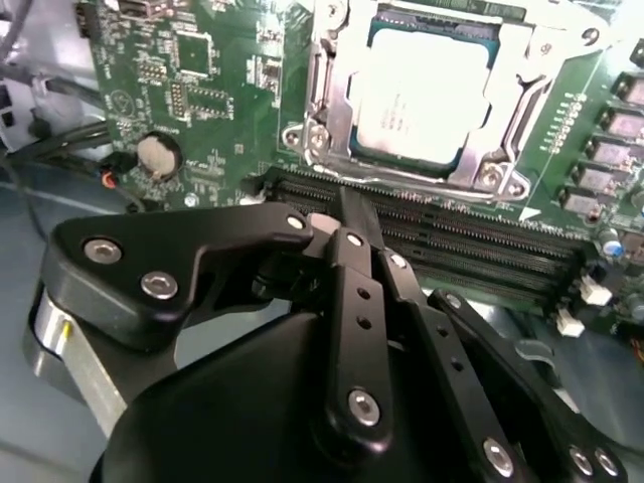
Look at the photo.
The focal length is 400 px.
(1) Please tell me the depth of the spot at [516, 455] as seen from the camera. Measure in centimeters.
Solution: Around 6.8 centimeters.
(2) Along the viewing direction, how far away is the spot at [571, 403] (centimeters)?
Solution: 15.9 centimeters from the camera.
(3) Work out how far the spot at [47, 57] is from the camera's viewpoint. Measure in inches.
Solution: It's about 7.8 inches away.
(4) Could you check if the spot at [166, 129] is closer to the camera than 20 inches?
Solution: yes
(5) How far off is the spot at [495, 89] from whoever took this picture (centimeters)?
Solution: About 13.4 centimeters.
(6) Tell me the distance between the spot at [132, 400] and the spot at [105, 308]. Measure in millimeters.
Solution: 16 millimeters
